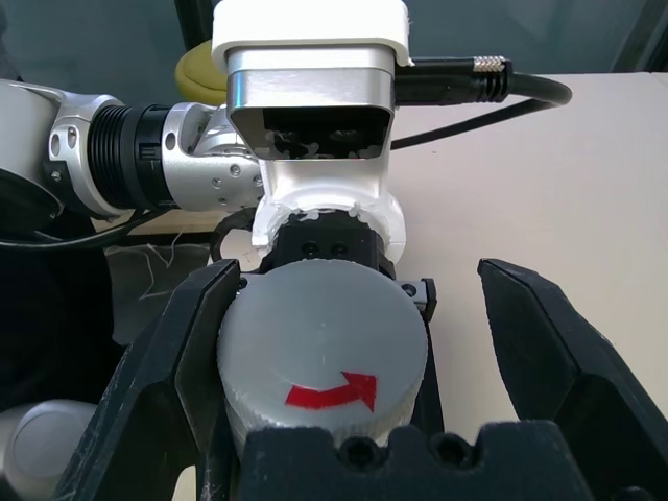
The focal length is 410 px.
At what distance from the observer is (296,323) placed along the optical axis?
0.337 ft

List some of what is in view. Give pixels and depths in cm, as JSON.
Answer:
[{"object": "cap", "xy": [318, 356], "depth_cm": 9.5}]

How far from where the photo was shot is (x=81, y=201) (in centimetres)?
22.7

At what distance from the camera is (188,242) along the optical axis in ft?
4.078

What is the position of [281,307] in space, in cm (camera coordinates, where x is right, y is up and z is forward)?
(-1.2, -1.5, 10.6)

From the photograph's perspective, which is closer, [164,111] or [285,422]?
[285,422]

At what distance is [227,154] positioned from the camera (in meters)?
0.209

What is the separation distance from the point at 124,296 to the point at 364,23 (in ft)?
3.843

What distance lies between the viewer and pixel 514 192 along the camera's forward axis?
0.432 meters

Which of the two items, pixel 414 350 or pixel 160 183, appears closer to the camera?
pixel 414 350

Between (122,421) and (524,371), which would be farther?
(524,371)

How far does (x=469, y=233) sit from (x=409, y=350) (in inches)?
12.39

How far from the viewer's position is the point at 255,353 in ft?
0.315

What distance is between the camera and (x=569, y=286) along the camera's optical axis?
33.5cm

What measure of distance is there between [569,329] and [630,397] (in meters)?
0.018

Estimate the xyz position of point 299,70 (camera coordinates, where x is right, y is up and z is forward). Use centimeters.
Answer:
(-0.8, 5.2, 11.9)

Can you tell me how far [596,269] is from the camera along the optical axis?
35.0 cm
